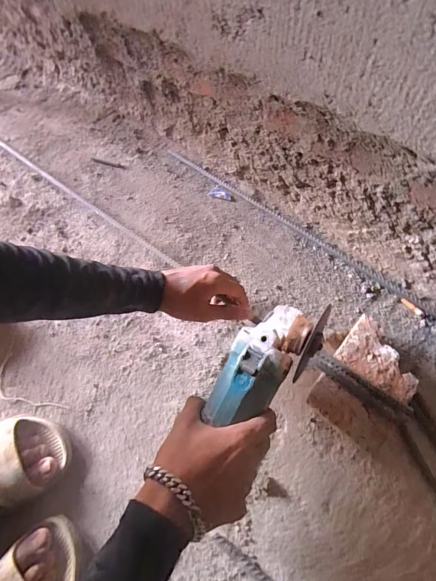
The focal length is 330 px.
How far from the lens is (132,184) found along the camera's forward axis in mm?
658

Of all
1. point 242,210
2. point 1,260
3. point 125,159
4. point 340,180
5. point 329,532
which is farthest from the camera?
point 125,159

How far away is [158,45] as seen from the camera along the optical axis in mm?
500

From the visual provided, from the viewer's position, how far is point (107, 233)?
60.9 centimetres

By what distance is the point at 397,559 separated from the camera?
0.39m

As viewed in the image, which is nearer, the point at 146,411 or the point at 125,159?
the point at 146,411

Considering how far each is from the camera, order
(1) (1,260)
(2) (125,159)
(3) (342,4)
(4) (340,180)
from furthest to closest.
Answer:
(2) (125,159), (4) (340,180), (1) (1,260), (3) (342,4)

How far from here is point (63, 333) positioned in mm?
536

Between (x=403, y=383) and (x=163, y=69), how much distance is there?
2.017ft

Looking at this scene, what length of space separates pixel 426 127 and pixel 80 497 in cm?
58.7

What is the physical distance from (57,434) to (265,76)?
54.7 cm

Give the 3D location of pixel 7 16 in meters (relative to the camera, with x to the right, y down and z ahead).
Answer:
(-0.525, -0.688, 0.781)

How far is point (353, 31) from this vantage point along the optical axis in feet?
0.98

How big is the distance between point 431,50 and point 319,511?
1.634ft

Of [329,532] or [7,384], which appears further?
[7,384]

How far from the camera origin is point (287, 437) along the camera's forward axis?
0.45 meters

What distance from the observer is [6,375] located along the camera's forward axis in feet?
1.69

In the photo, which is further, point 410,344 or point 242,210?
point 242,210

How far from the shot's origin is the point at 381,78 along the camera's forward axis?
0.31 meters

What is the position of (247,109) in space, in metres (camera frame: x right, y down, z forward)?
(0.047, -0.285, 0.490)

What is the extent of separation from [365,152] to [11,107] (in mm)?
877

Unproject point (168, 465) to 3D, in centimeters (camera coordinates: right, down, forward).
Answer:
(-4.4, 15.4, 31.1)

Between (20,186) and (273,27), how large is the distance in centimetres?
58.8
